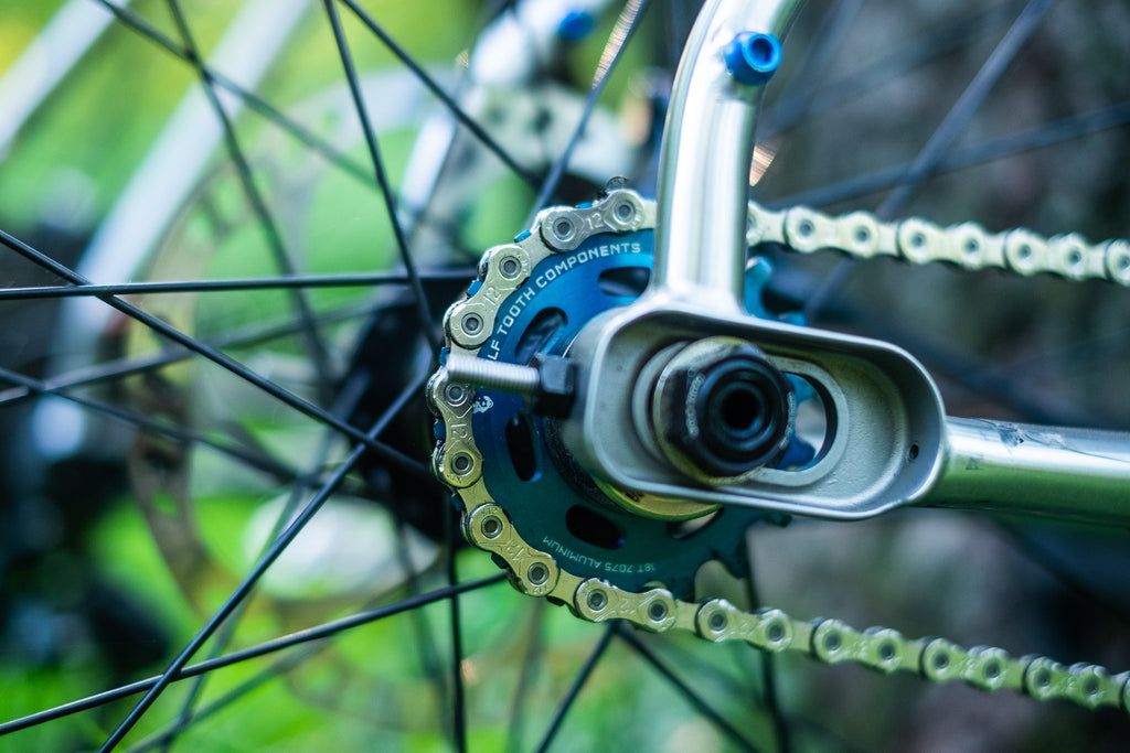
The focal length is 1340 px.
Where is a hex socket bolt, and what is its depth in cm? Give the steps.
Location: (522, 380)
Edges: (444, 365), (575, 390)
Span in the image = √((575 − 444)² + (390 − 365)²) = 133 px
True span ≈ 2.3 cm
Distance = focal length × true span / span in the image = 1340 × 2.3 / 133 = 23.2 cm
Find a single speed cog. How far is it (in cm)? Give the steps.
Location: (528, 443)
Edges: (524, 234), (609, 582)
Span in the image = √((609 − 524)² + (582 − 234)²) = 358 px
True span ≈ 6.9 cm
Distance = focal length × true span / span in the image = 1340 × 6.9 / 358 = 25.8 cm
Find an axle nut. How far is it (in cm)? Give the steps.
Location: (722, 410)
Edges: (660, 373), (786, 448)
Span in the image = √((786 − 660)² + (448 − 373)²) = 147 px
True span ≈ 2.5 cm
Distance = focal length × true span / span in the image = 1340 × 2.5 / 147 = 22.8 cm
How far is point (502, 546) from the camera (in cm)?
24.9
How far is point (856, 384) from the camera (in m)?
0.246
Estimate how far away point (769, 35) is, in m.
0.245
